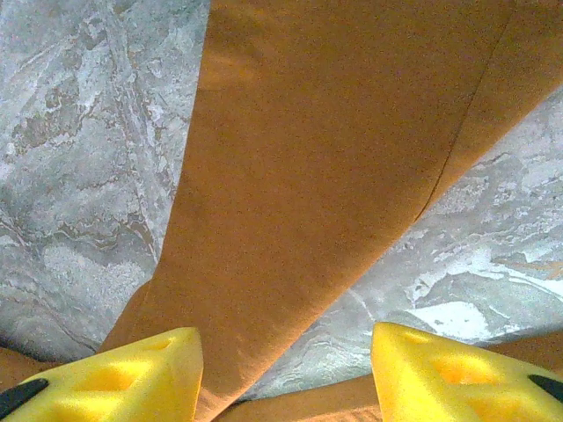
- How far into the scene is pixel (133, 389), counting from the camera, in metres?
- 0.061 m
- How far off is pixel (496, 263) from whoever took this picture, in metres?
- 0.157 m
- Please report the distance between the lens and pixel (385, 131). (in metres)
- 0.167 m
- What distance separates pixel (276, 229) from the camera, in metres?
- 0.200 m
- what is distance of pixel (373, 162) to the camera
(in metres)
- 0.171 m
